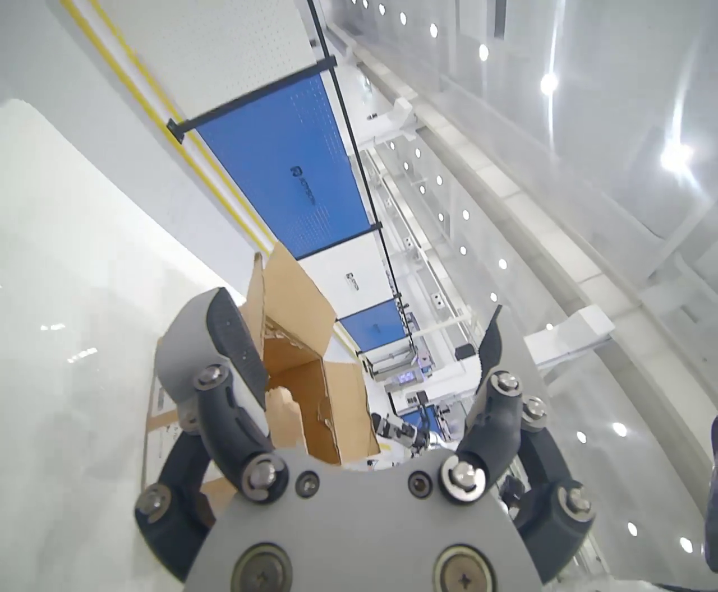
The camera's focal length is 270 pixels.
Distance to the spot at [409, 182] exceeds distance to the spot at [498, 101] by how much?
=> 2.69m farther.
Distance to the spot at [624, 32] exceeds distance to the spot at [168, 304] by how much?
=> 4.14m farther.
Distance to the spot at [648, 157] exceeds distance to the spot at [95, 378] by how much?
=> 5.04m farther.
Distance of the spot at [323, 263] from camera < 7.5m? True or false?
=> true
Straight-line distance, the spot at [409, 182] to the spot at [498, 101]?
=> They're about 3.80m apart.
